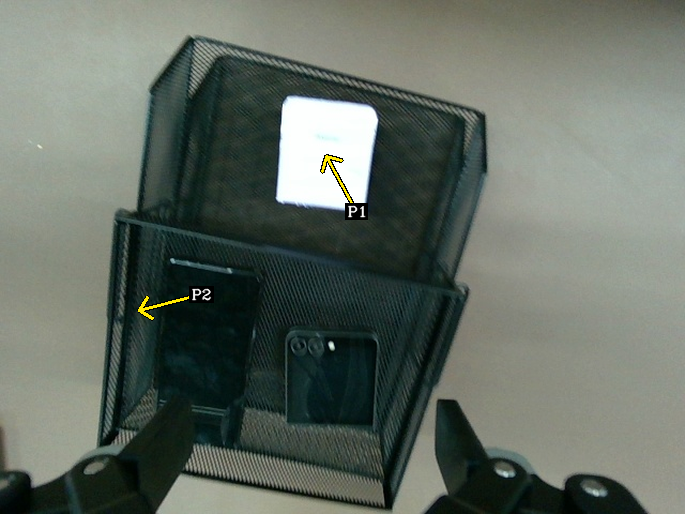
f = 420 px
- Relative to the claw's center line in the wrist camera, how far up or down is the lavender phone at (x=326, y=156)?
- Up: 12.1 cm.
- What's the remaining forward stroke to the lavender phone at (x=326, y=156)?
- 18.7 cm.
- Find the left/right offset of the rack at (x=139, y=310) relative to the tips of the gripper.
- Left: 15.9 cm.
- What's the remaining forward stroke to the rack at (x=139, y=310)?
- 18.3 cm.
